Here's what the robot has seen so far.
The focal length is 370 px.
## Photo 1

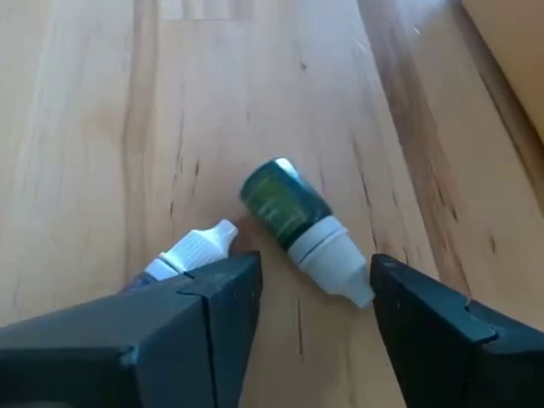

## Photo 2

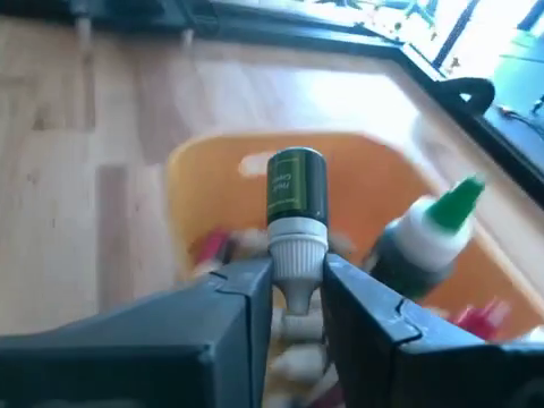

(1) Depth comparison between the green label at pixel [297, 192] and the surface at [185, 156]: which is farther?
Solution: the surface at [185, 156]
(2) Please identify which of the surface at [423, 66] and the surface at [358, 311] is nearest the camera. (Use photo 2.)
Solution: the surface at [358, 311]
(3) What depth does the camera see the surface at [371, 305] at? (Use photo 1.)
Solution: roughly 10.4 centimetres
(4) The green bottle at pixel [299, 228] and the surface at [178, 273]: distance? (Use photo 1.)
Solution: roughly 3.3 centimetres
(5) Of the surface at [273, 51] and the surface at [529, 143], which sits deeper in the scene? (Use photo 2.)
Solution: the surface at [529, 143]
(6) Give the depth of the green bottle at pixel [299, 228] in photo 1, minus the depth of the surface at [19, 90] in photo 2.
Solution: -19.1 centimetres
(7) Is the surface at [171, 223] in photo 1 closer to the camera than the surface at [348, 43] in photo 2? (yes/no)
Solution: yes
